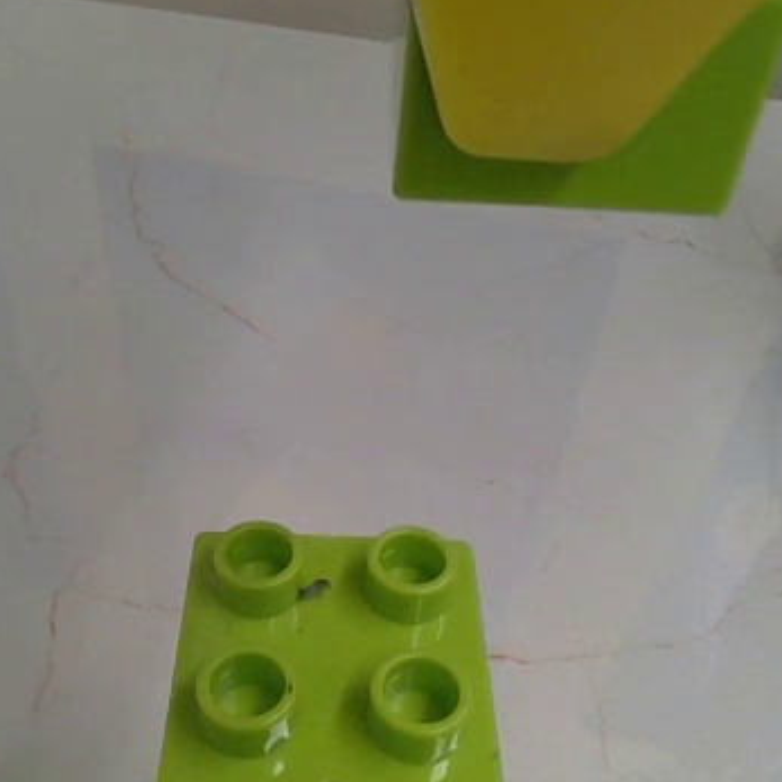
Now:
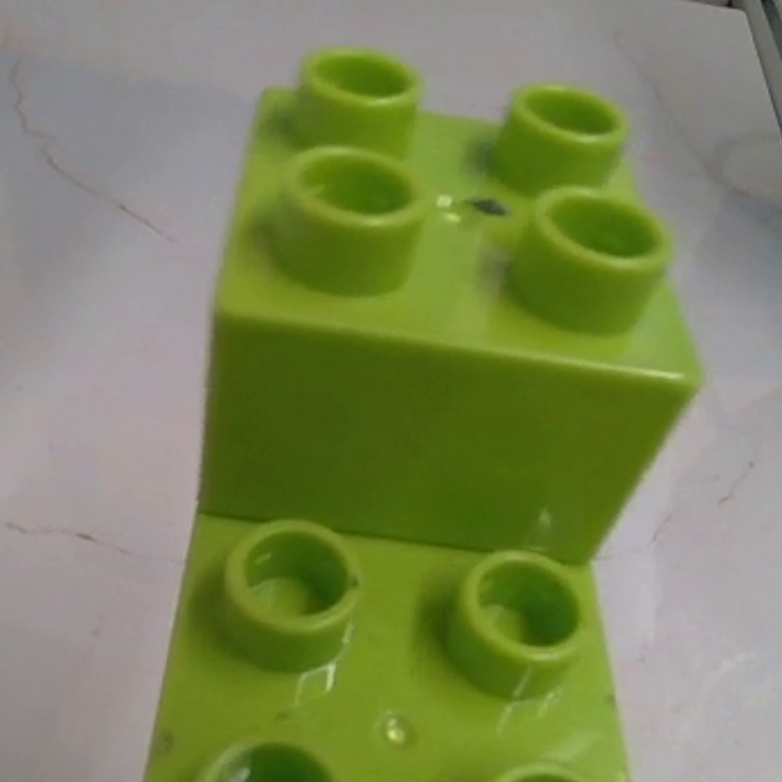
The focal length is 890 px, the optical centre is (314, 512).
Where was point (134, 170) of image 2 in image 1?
[236, 273]
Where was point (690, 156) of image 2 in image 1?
[761, 253]
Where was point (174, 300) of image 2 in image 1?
[272, 396]
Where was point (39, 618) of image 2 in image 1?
[151, 686]
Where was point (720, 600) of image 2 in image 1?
[779, 689]
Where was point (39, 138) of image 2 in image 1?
[152, 244]
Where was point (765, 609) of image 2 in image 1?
out of view
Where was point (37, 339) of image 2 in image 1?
[150, 431]
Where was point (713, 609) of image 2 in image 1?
[772, 698]
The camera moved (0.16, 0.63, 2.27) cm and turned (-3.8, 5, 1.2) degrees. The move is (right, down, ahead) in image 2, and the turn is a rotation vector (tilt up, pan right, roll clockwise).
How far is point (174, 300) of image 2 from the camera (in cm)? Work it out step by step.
In image 1: (272, 396)
Lens distortion: small
With the camera's turn undone = (272, 396) rotated by (3.8, -5, -1.2) degrees = (190, 336)
Disparity in y = 336 - 300 = 36 px
Pixels from centre = 336 - 512 = -176 px
Depth = (focal length × move down - pixels from centre × move ahead) / disparity = (890 × 0.63 - (-176) × 2.27) / 36 = (560.7 - (-399.52)) / 36 = 960.22 / 36 = 26.7 cm
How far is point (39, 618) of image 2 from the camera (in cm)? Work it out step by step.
In image 1: (151, 686)
Lens distortion: small
With the camera's turn undone = (151, 686) rotated by (3.8, -5, -1.2) degrees = (75, 632)
Disparity in x = 75 - 39 = 36 px
Pixels from centre = 75 - 314 = -239 px
Depth = (focal length × move right - pixels from centre × move ahead) / disparity = (890 × 0.16 - (-239) × 2.27) / 36 = (142.4 - (-542.53)) / 36 = 684.93 / 36 = 19.0 cm
